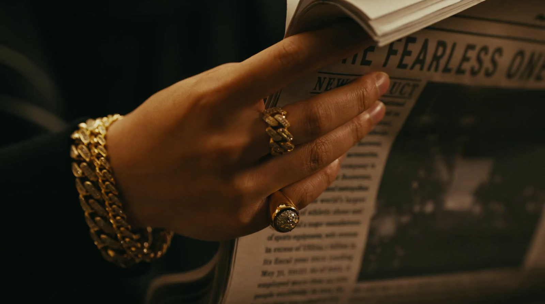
Out of the cuban link ring at (278, 130) and the gold bracelet at (109, 201), which has the greater longest dimension?
[A] the gold bracelet
[B] the cuban link ring
=> [A]
Would you mind estimating how wide the diamond pave ring at (283, 212) is?
=> 13 mm.
Hey, how wide's the cuban link ring at (278, 130)?
=> 10 mm.
Does the gold bracelet at (109, 201) or the cuban link ring at (278, 130) sit farther from the camera?
[A] the cuban link ring
[B] the gold bracelet
=> [B]
